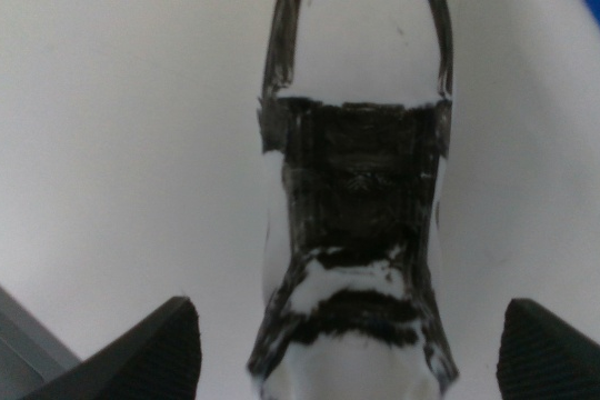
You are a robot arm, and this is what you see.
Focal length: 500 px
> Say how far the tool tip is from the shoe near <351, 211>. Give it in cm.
around 3.2 centimeters
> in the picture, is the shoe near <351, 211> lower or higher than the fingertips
higher
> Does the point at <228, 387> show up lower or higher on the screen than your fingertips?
lower
